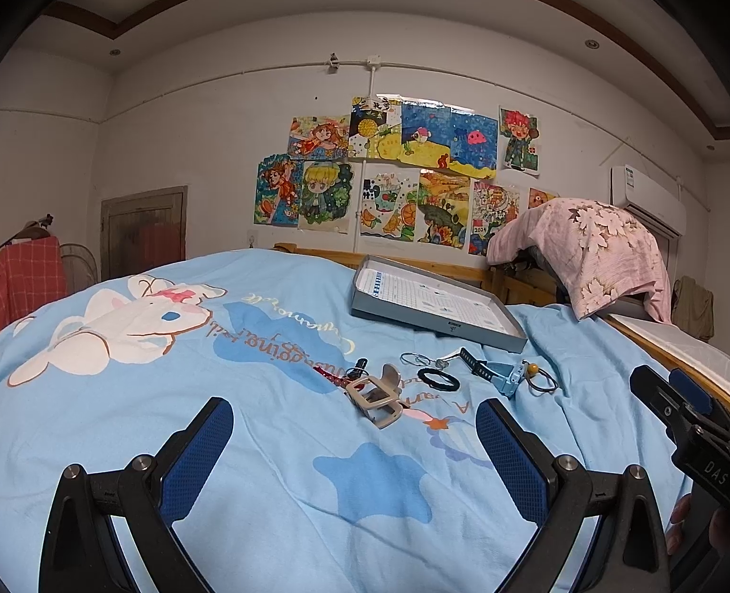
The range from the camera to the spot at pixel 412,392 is 316 millimetres.
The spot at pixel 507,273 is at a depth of 1200 millimetres.
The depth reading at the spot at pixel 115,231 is 1489 millimetres.
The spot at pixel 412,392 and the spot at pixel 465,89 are 1562 millimetres apart.
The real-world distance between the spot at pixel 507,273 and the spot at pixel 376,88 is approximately 1120 millimetres.
